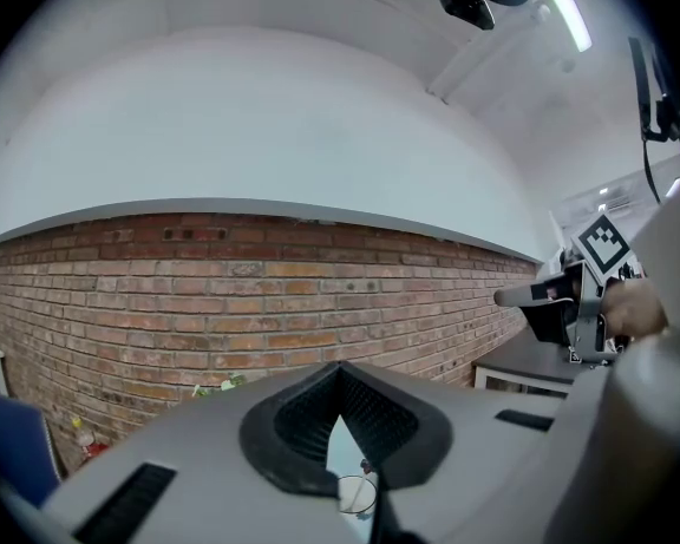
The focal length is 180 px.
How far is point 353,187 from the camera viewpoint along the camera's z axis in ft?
1.762

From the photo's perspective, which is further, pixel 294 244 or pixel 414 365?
pixel 414 365

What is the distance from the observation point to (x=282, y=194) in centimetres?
45.5

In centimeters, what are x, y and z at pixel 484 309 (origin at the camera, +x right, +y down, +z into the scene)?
(90.3, 23.0, 92.8)

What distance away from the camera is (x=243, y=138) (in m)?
0.434

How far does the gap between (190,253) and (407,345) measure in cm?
86.9

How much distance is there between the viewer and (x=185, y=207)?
1.333 ft

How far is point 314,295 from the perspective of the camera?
1.922ft

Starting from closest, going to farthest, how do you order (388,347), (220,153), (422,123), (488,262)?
(220,153), (388,347), (422,123), (488,262)

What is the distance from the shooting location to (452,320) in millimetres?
802

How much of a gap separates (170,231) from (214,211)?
181mm

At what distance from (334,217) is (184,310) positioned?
563mm

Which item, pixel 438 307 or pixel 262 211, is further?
pixel 438 307

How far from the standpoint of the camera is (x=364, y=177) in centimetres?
55.8

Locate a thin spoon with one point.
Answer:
(363, 477)

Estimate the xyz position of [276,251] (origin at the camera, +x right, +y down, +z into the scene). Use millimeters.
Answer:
(-208, -67, 565)

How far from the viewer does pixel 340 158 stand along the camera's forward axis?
53.8cm

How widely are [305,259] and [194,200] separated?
380 millimetres
